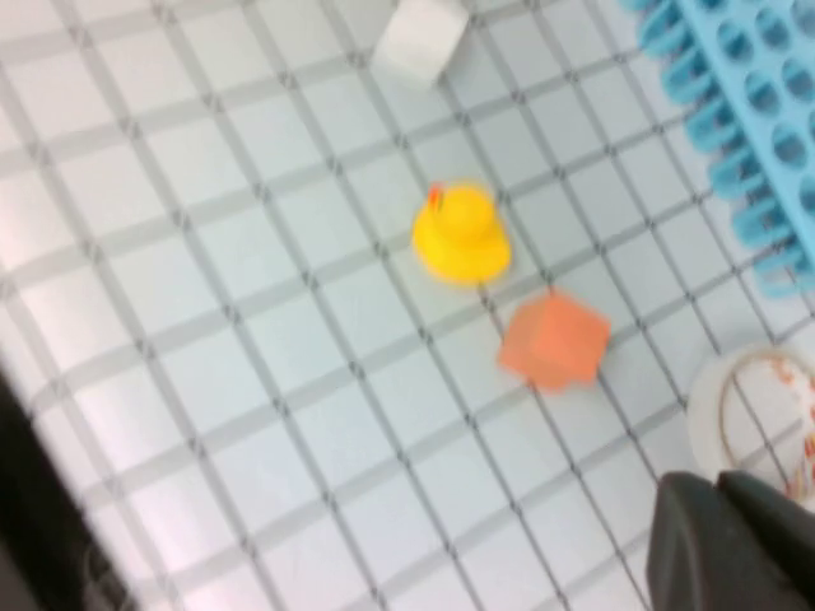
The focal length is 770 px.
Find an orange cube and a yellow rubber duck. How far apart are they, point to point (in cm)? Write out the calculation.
Orange cube: at (555, 340), depth: about 36.5 cm
Yellow rubber duck: at (460, 238), depth: about 36.8 cm
Offset across the image: about 6.6 cm
Depth offset = 36.8 - 36.5 = 0.3 cm
Distance = sqrt(offset across the image^2 + depth offset^2) = sqrt(6.6^2 + 0.3^2) = 6.6 cm
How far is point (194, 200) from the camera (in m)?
0.358
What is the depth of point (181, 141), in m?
0.361
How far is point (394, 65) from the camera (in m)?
0.409
